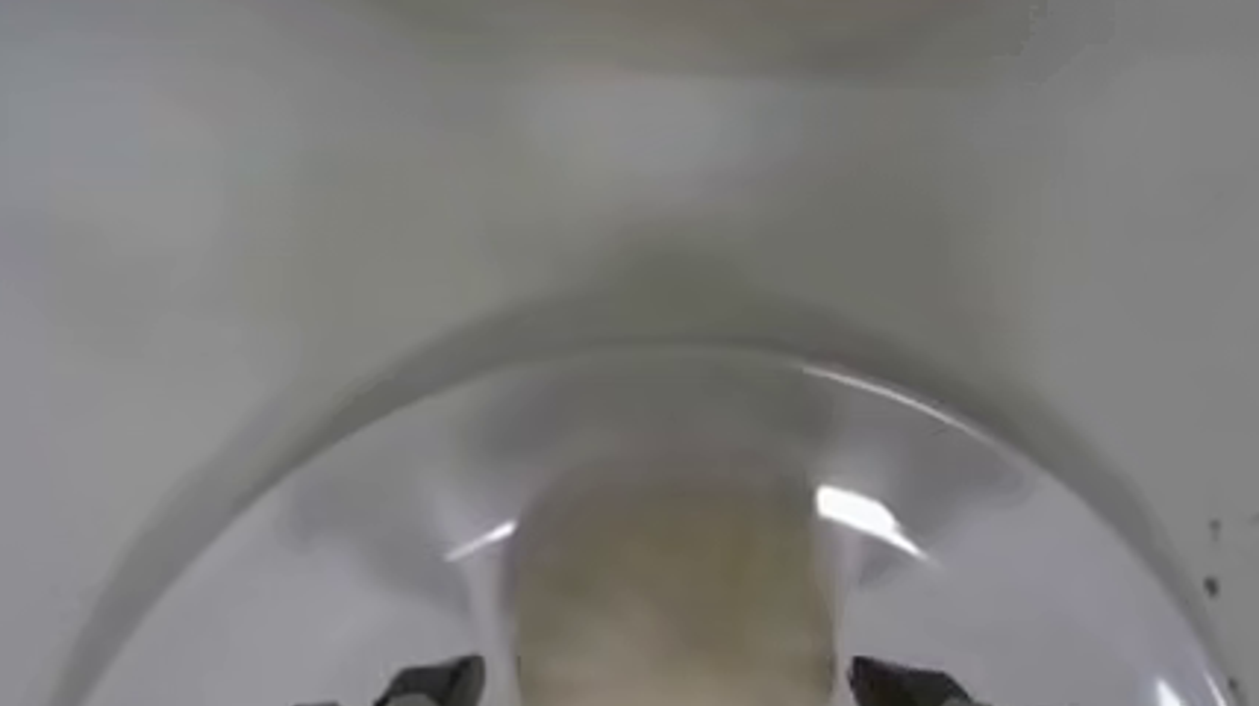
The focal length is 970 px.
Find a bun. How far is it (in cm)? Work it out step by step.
Pixel: (660, 595)
Endpoints: (507, 611), (833, 611)
Span in the image = 833 - 507 = 326 px
Real span ≈ 8.3 cm
Distance from the camera = focal length · real span / span in the image = 970 · 8.3 / 326 = 24.7 cm
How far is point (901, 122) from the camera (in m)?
0.266
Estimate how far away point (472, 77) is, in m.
0.254
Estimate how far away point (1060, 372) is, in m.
0.266
